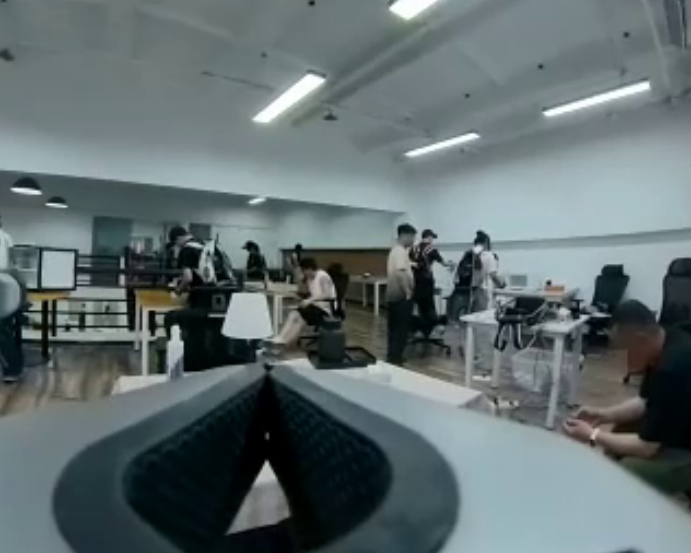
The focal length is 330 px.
- What is the range offset of pixel <90, 127> behind pixel <136, 18>? In metres, please. Leave out the unit.
= 0.72
- is the camera less than 1 m away from pixel <453, 57>
Yes or no?
= no
- Based on this photo, what's the distance between pixel <136, 18> and pixel <353, 143>? In metres, please. Leave out the unit.
= 4.02
- between pixel <241, 333> and pixel <57, 274> which is further from camera
= pixel <57, 274>
- How far is pixel <353, 143> from me, looking through this camera? In metres, please. Leave out the unit.
= 5.60
